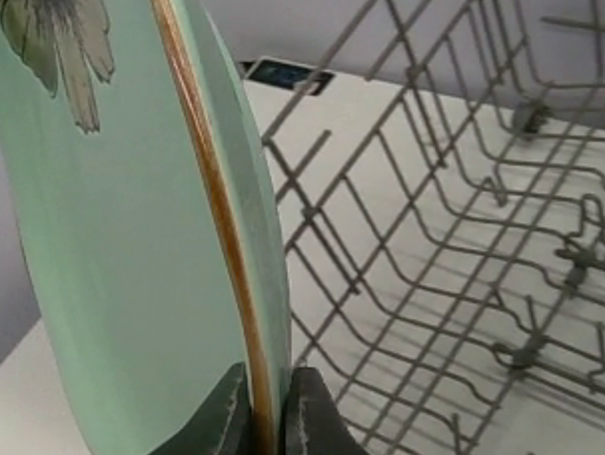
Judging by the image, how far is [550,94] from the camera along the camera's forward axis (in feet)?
2.15

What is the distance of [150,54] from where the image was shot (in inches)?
6.57

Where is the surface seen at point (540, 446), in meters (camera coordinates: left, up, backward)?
(-0.156, -0.143, -0.500)

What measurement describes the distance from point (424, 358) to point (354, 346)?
2.47 inches

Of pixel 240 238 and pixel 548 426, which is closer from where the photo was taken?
pixel 240 238

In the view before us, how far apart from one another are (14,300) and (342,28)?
1.409 feet

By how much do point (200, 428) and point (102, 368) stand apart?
134 millimetres

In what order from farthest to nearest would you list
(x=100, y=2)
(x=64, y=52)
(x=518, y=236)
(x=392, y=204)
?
(x=392, y=204)
(x=518, y=236)
(x=64, y=52)
(x=100, y=2)

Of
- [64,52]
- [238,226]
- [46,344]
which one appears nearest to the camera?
[238,226]

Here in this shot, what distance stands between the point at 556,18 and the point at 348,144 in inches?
9.05

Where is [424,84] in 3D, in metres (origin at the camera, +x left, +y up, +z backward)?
(-0.118, 0.136, -0.768)

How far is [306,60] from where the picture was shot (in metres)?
0.85

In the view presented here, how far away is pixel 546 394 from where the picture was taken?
1.702 ft

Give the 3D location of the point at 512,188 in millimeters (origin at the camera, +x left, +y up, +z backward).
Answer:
(-171, 31, -641)

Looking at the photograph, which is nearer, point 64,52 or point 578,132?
point 64,52

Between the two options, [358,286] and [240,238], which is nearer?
[240,238]

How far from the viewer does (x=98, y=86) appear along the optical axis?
0.625 ft

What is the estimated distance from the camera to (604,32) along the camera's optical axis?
0.59 m

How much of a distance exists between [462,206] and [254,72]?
0.34 m

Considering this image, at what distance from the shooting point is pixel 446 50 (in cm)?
71.3

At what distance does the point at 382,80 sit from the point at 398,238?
206 millimetres

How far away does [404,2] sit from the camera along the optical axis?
69.3 centimetres

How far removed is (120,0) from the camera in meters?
0.17
